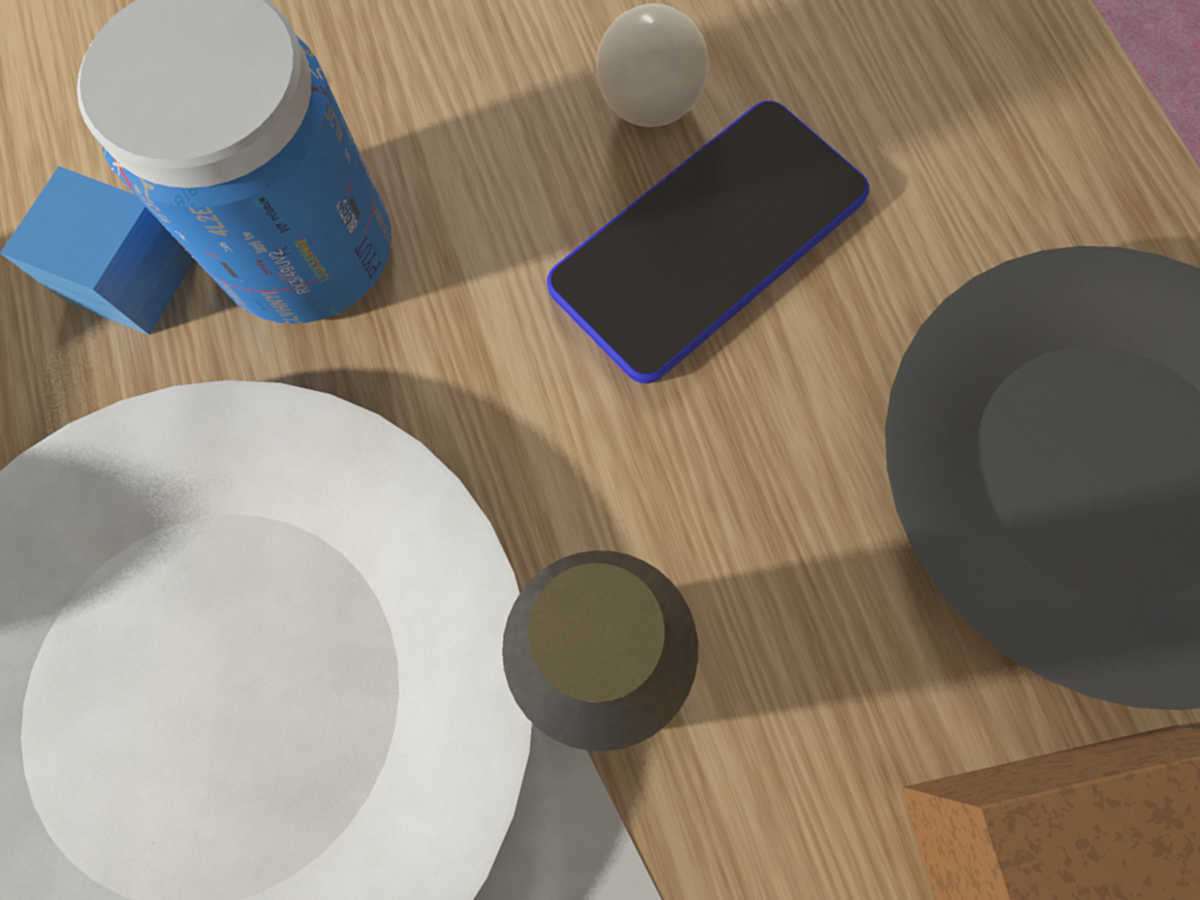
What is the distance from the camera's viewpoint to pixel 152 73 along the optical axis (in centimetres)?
29.8

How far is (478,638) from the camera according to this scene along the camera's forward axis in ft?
1.140

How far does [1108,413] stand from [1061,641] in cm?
10.7

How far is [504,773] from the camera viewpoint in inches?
12.96

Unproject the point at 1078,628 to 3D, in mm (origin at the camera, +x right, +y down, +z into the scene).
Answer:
(192, 72, 349)

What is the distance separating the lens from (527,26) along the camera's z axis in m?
0.451

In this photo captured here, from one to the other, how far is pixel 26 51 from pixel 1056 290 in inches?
20.62

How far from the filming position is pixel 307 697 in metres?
0.352

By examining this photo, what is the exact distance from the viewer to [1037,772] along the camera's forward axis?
30.8 cm

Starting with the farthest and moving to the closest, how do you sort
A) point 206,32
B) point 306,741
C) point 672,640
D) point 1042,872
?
point 306,741
point 206,32
point 1042,872
point 672,640

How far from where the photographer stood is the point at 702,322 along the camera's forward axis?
392 mm

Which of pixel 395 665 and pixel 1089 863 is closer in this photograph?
pixel 1089 863

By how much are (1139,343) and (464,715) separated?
33.4cm

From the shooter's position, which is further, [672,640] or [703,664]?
[703,664]

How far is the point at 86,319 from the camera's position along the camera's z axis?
16.02 inches

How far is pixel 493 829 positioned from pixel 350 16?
0.401 m

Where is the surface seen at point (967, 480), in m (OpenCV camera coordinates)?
(0.157, 0.013, 0.371)

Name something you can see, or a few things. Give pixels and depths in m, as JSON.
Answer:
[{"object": "ball", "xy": [652, 65], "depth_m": 0.386}, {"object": "phone", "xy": [706, 240], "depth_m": 0.404}]
